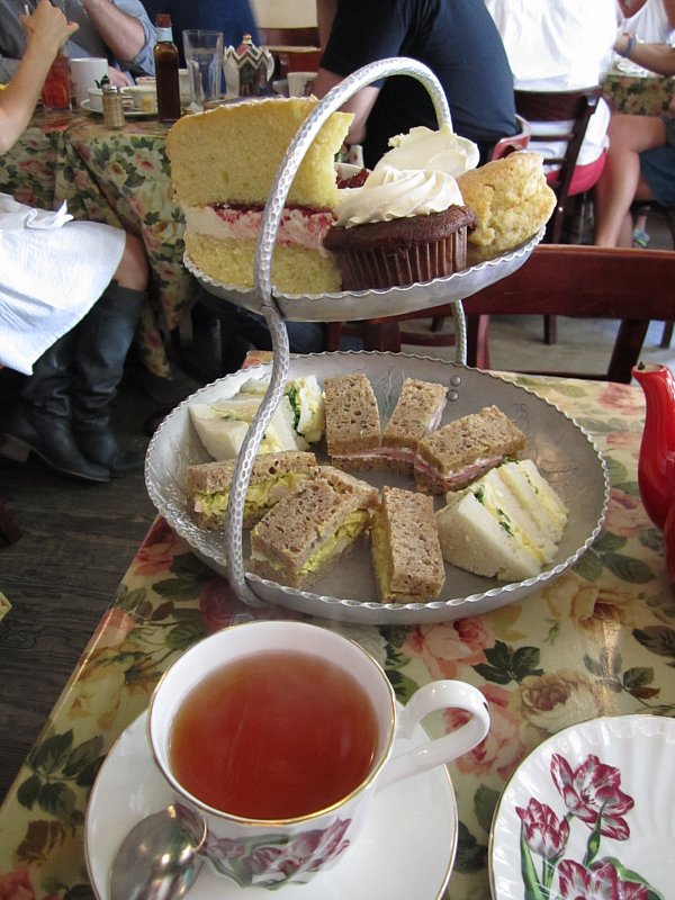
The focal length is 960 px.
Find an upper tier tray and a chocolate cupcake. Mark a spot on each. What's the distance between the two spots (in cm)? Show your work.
Upper tier tray: pixel (377, 299), depth ≈ 49.7 cm
Chocolate cupcake: pixel (401, 228), depth ≈ 54.2 cm
Offset in the image plane ≈ 4.9 cm
Depth offset = 54.2 - 49.7 = 4.5 cm
Distance = √(offset in the image plane² + depth offset²) = √(4.9² + 4.5²) = 6.7 cm
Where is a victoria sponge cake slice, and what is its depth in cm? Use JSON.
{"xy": [243, 189], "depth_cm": 55.4}
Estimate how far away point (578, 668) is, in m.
0.544
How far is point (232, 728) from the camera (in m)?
0.446
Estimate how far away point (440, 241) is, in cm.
54.6
